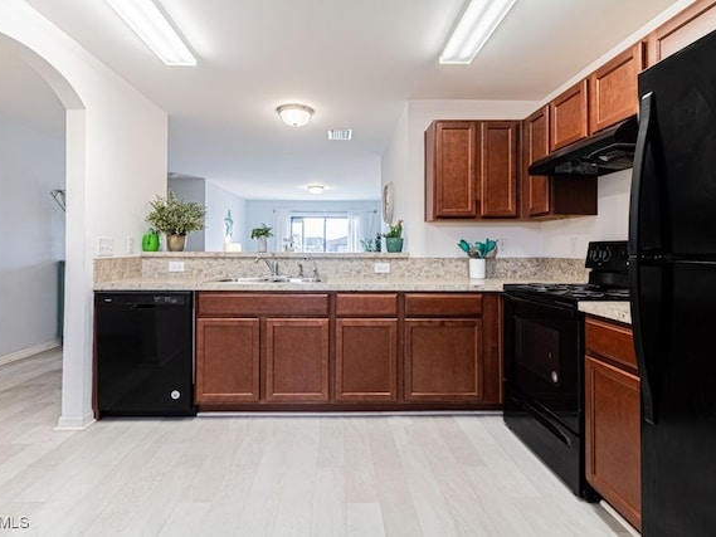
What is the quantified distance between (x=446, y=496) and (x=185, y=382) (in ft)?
5.82

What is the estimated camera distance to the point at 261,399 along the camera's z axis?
299cm

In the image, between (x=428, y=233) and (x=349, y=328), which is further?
(x=428, y=233)

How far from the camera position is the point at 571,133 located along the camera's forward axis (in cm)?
272

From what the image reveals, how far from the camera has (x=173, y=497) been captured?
6.57ft

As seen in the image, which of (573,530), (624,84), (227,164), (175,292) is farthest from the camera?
(227,164)

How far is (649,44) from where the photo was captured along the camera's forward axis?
6.83 ft

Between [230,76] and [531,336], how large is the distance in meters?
2.65

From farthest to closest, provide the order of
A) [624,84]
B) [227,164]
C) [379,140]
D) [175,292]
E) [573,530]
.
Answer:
[227,164], [379,140], [175,292], [624,84], [573,530]

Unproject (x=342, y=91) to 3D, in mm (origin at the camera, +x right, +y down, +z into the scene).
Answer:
(-120, -1385, 3519)

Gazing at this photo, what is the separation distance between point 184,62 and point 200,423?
7.61ft

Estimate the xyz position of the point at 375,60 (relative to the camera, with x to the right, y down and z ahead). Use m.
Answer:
(0.11, -1.36, 2.97)

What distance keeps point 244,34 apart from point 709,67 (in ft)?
7.57

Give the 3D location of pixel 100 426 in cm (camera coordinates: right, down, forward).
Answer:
(-163, 100, 280)

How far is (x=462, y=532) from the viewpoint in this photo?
1797 millimetres

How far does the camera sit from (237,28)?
253 centimetres

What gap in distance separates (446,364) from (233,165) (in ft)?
15.7

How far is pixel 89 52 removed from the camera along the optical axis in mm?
2792

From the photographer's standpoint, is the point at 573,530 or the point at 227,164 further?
the point at 227,164

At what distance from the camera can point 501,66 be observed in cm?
305

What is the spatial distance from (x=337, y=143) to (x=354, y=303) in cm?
283

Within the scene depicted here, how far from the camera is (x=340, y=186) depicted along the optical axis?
8626 millimetres

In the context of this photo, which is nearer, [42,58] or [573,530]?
[573,530]
